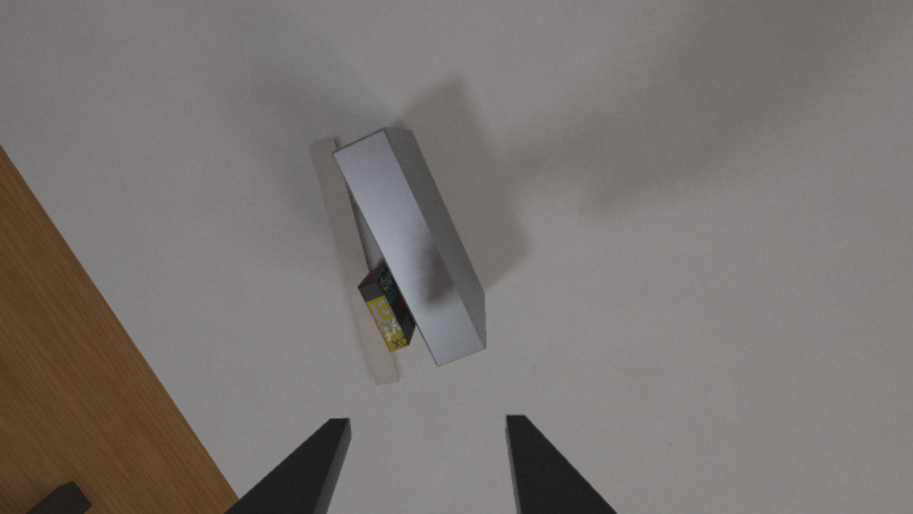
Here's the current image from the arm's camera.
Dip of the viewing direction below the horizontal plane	75°
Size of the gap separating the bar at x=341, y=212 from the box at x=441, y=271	0.6 in
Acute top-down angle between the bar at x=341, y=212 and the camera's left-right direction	78°
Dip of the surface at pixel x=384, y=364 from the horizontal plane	1°
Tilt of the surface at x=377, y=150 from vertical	90°
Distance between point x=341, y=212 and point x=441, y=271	3.0 in
